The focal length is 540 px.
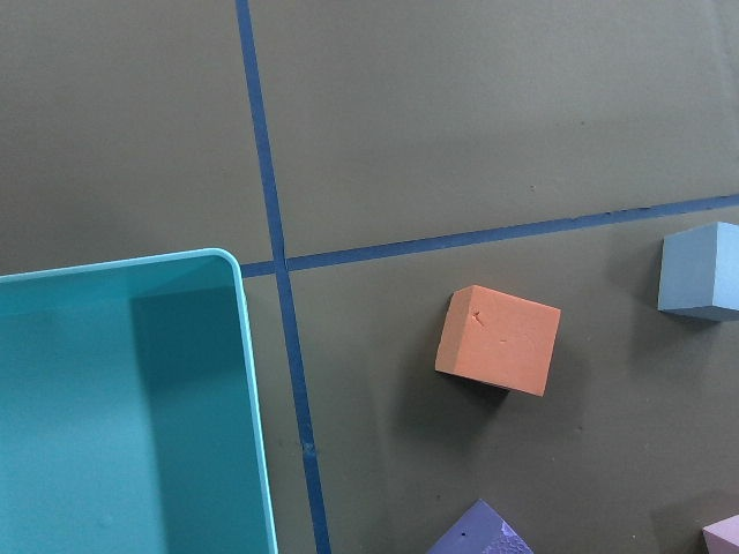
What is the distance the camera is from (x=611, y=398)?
0.42m

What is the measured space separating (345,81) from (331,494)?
0.31 meters

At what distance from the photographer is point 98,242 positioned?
385 millimetres

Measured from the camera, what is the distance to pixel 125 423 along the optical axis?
1.228 ft

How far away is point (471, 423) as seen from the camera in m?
0.41

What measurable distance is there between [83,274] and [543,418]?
33.1 cm

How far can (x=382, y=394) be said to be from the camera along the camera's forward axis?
1.312 ft

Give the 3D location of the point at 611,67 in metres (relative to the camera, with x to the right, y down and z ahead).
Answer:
(0.202, -0.178, 0.449)

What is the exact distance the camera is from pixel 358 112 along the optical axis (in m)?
0.42

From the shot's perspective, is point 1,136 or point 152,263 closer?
point 152,263

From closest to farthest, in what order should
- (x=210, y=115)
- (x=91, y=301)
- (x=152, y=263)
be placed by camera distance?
(x=152, y=263)
(x=91, y=301)
(x=210, y=115)

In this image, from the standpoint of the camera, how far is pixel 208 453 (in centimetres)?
37.9

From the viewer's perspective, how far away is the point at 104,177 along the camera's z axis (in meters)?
0.39

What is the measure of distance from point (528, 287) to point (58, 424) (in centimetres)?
35.5

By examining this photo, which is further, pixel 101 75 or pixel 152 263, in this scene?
pixel 101 75

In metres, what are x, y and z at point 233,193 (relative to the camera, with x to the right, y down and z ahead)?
(-0.101, -0.065, 0.400)

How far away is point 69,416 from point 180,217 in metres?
0.16

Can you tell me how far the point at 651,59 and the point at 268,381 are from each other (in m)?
0.41

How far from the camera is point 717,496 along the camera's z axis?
0.42 metres

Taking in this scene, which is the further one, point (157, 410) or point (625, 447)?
point (625, 447)

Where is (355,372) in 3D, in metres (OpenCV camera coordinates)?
(-0.011, 0.068, 0.399)

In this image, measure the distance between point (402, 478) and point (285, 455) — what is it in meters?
0.09

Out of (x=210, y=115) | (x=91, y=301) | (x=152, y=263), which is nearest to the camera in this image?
(x=152, y=263)
